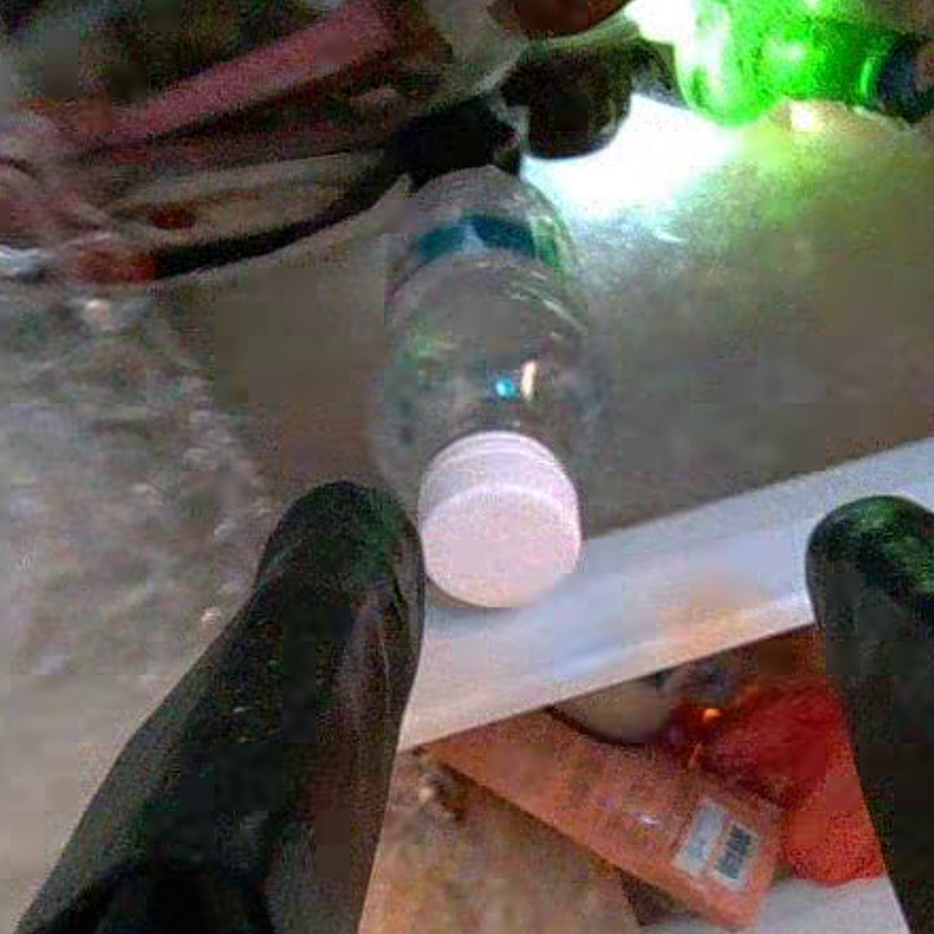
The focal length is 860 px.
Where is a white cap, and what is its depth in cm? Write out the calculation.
Pixel: (499, 525)
Edges: (499, 434), (499, 606)
Span in pixels = 606 - 434 = 172 px
Real span ≈ 3.1 cm
Depth = focal length · real span / span in pixels = 860 · 3.1 / 172 = 15.5 cm
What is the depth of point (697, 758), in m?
0.327
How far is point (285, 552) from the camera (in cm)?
8.5
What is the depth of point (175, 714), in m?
0.063
